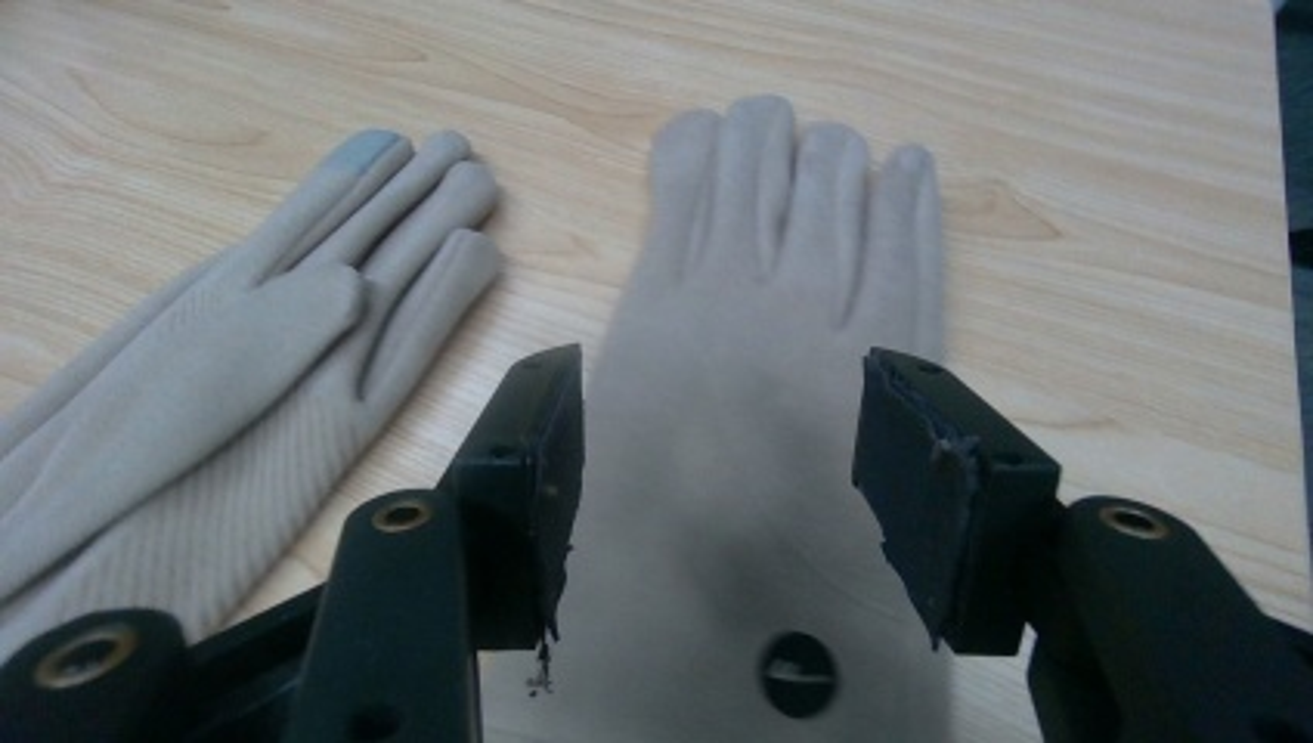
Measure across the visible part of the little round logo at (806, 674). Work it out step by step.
Real span ≈ 1.5 cm
Edges: (760, 674), (837, 674)
Span in pixels = 837 - 760 = 77 px
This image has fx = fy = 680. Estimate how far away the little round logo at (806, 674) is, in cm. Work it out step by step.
Depth = focal length * real span / span in pixels = 680 * 1.5 / 77 = 13.2 cm
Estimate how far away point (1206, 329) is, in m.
0.182
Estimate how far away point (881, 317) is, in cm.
16.4
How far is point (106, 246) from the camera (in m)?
0.206
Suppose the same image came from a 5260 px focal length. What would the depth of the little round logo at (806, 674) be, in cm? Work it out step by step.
Depth = focal length * real span / span in pixels = 5260 * 1.5 / 77 = 102.5 cm
